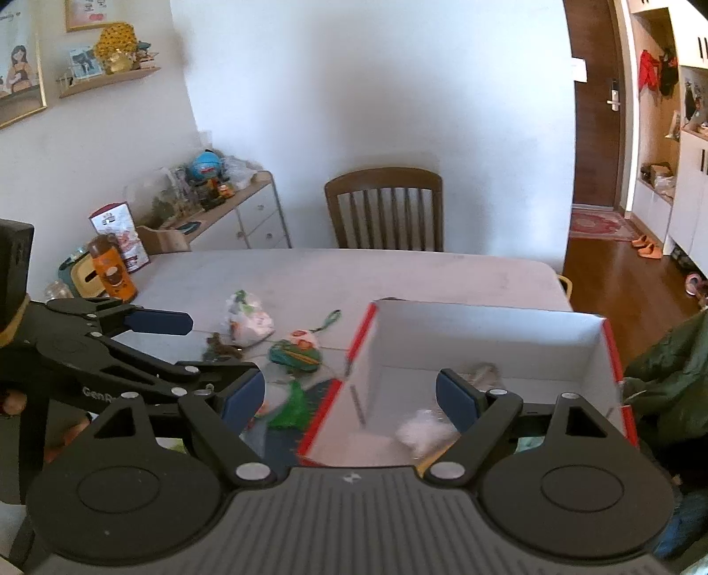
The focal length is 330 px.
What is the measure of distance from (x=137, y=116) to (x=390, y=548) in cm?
151.1

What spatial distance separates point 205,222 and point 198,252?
7.80 inches

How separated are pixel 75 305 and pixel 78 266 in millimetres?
796

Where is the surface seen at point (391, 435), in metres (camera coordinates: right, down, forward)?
(0.047, 0.161, 0.356)

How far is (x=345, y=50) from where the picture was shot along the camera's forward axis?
101.0cm

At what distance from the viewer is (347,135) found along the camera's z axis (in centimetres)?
122.9

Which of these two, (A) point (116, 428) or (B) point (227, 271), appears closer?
(A) point (116, 428)

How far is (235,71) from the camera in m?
1.143

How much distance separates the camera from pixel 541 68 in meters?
0.836

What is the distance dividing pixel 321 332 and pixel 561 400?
1.535ft

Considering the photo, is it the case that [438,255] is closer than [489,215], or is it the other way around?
[438,255]

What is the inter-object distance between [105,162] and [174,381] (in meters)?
1.244

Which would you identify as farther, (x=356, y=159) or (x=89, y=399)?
(x=356, y=159)

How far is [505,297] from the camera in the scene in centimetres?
51.9

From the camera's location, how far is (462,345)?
383 mm

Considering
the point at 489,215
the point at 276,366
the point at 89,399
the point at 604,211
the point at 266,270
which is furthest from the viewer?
the point at 604,211

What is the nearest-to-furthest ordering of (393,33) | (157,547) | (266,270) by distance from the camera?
1. (157,547)
2. (266,270)
3. (393,33)

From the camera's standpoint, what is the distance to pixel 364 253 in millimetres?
716

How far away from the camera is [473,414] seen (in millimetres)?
95

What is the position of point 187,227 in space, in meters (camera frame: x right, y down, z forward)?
(-0.575, -0.240, 1.046)

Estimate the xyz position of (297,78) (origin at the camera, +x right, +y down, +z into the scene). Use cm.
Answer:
(-21.7, -88.1, 112.1)

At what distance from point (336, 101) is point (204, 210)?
2.214ft

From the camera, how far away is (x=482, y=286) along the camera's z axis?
553 mm
